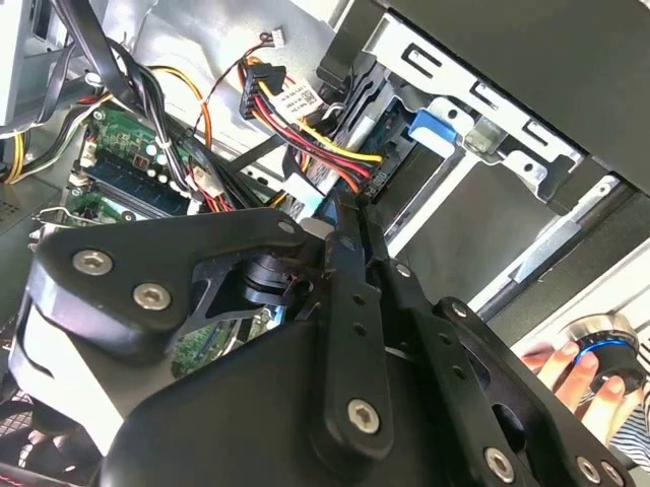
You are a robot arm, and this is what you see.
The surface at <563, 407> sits 93 mm from the camera.
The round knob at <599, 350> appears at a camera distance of 368 mm.
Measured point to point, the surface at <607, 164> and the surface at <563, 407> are 82 mm apart.
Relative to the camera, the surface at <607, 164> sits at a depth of 129 mm.
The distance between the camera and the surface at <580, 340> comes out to 380 mm.
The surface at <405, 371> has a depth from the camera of 87 mm.
